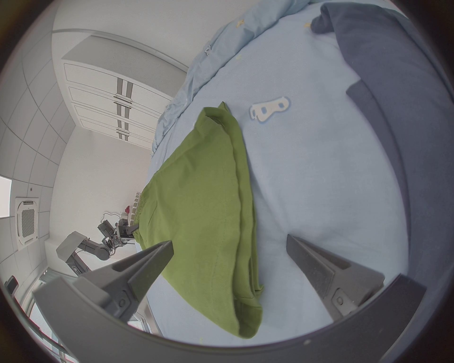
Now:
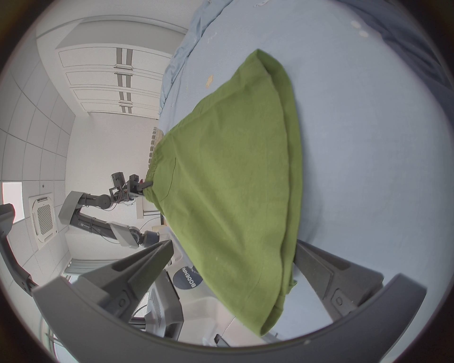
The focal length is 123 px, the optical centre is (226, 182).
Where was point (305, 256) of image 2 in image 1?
on the gripper
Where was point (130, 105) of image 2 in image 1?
[127, 133]
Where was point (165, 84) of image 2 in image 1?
[157, 133]
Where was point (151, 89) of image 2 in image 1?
[148, 124]
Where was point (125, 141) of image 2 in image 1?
[118, 165]
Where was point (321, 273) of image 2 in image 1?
on the gripper
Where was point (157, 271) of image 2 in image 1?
on the gripper
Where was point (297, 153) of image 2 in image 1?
moved
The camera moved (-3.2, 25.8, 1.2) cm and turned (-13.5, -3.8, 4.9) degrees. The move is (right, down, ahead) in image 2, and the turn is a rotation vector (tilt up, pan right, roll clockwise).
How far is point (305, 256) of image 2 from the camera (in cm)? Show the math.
Match in image 1: it moves with the camera, so can't triangulate
Depth by eye ≈ 6.4 cm
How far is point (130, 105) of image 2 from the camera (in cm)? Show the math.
Match in image 1: (127, 133)
Lens distortion: too large to triangulate
Depth by eye ≈ 152.0 cm
